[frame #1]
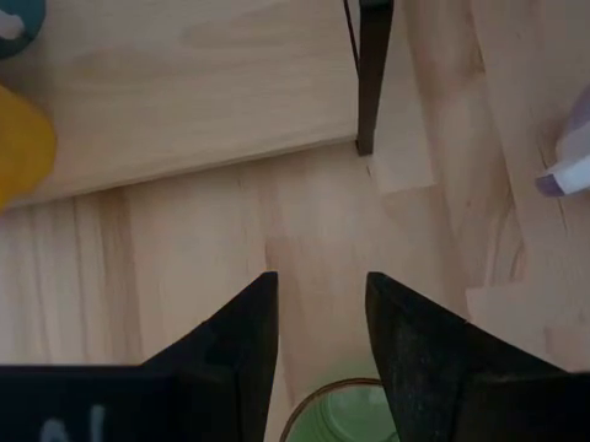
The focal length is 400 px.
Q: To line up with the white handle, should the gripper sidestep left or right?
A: Right.
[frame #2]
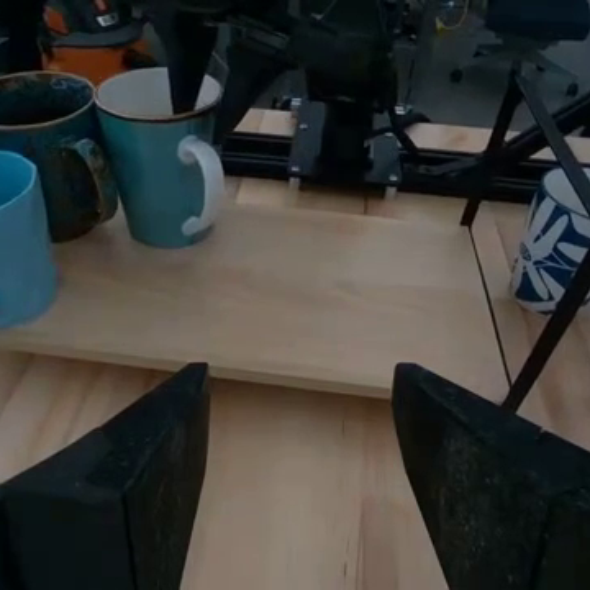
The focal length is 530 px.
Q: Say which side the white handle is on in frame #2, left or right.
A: Left.
